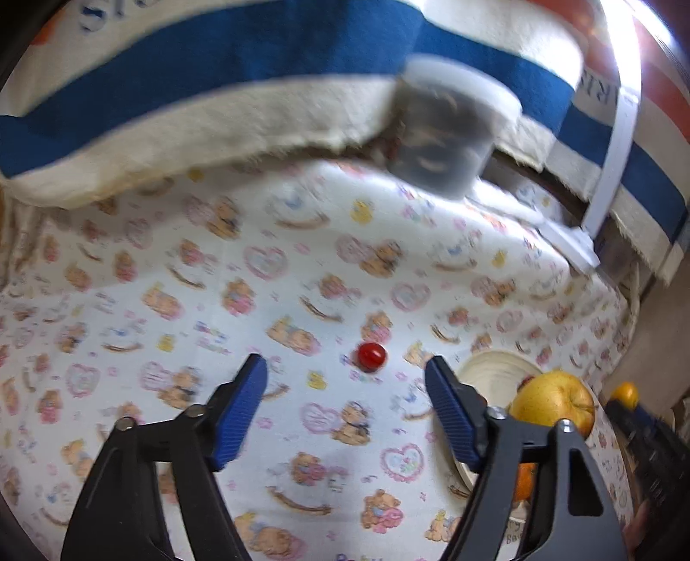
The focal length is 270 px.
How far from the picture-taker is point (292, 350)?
0.731 ft

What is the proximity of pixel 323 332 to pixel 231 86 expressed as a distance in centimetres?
20.8

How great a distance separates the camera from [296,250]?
0.21m

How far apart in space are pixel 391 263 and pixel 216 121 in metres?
0.17

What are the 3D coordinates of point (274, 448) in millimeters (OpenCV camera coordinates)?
(-47, 108, 151)

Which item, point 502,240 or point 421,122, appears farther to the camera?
point 502,240

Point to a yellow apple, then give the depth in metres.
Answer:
(554, 401), 0.148 metres

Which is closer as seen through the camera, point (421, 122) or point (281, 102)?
point (281, 102)

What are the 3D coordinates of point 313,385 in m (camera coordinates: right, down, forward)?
(-0.024, 0.078, 0.202)

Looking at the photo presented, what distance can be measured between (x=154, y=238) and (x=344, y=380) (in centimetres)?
21.2

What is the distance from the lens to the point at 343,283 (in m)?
0.23

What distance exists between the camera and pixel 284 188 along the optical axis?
0.575ft

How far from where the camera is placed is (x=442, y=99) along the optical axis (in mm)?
147

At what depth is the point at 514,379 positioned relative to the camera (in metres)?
0.25

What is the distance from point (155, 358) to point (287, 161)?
18.5 centimetres

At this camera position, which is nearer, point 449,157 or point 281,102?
point 281,102

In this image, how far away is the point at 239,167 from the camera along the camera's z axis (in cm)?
16.5

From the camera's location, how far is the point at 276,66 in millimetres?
106
